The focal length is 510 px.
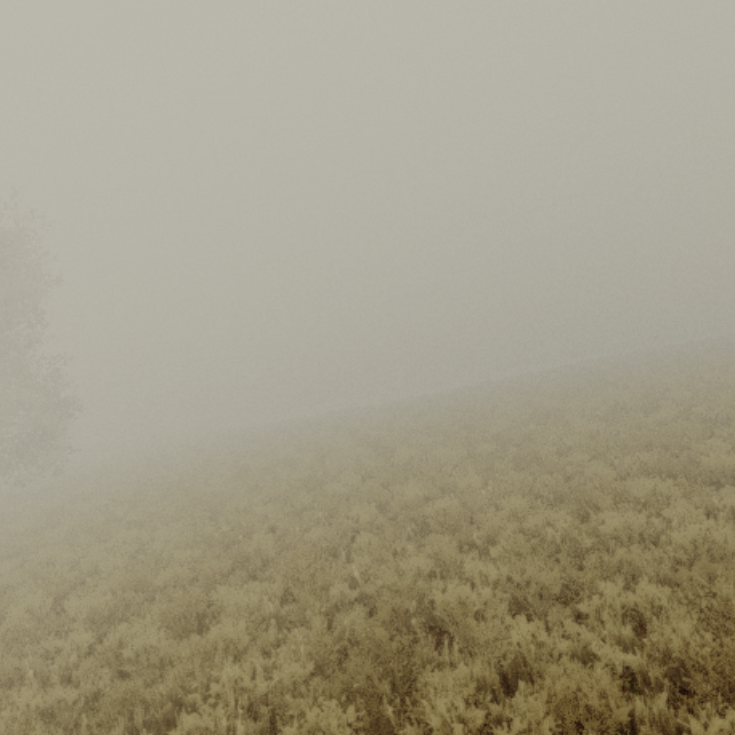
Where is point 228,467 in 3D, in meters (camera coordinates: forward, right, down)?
(21.90, -5.89, 4.22)

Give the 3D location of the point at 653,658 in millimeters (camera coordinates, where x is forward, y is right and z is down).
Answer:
(4787, 2564, 2604)

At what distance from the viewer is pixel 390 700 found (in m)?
4.98

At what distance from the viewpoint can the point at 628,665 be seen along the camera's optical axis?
470cm

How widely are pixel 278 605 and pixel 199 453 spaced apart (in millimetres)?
26333

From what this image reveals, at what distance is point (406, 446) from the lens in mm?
19111

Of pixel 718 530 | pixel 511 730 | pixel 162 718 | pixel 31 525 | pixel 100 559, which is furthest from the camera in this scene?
pixel 31 525

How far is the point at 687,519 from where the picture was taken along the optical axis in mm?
7011

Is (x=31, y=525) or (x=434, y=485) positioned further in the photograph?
(x=31, y=525)

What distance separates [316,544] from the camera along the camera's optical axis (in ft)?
31.4

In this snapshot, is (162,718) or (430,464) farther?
(430,464)

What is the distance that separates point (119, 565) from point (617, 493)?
31.0 feet

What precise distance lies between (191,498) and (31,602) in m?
7.06

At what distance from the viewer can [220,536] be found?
10.6 m

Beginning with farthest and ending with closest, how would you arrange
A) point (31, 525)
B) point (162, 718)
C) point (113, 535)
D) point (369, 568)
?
1. point (31, 525)
2. point (113, 535)
3. point (369, 568)
4. point (162, 718)

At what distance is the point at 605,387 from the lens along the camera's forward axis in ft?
78.5

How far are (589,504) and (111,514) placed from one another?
13448 mm

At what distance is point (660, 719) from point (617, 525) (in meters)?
3.27

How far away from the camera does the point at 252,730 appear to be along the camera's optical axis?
15.9 feet

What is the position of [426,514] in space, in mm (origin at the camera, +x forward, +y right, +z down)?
(9969, 1108, 2786)

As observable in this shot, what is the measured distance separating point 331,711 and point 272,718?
1388 mm

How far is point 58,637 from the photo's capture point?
8.01 m

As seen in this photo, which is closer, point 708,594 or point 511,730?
point 511,730
